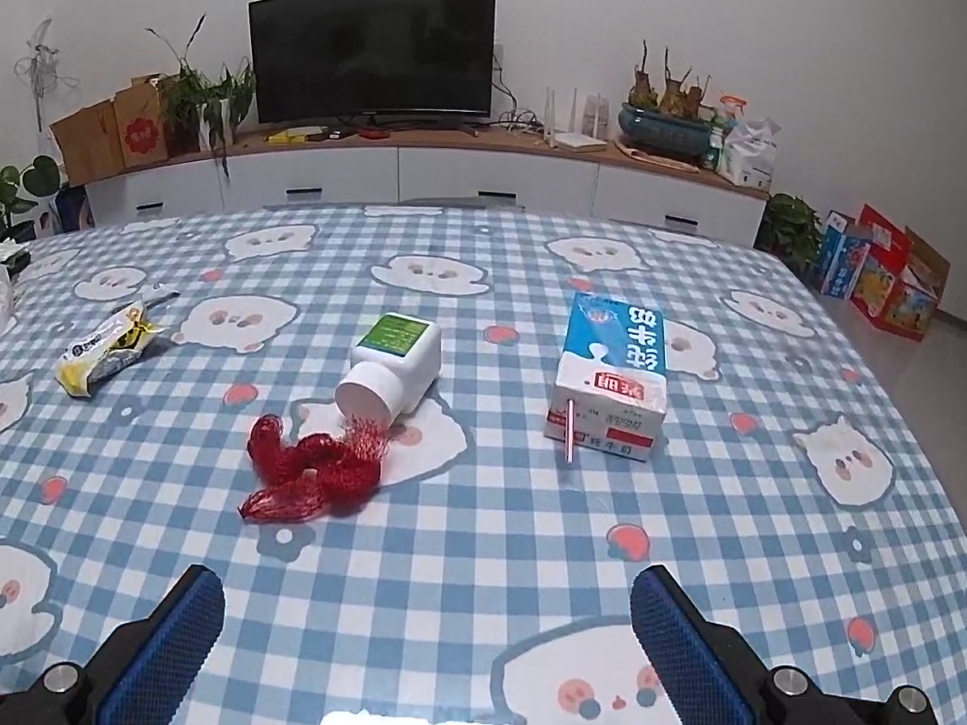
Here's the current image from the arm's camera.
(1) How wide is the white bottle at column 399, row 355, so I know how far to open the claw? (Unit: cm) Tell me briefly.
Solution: Looks like 5.1 centimeters.
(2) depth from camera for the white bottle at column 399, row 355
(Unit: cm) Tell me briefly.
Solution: Roughly 28.2 centimeters.
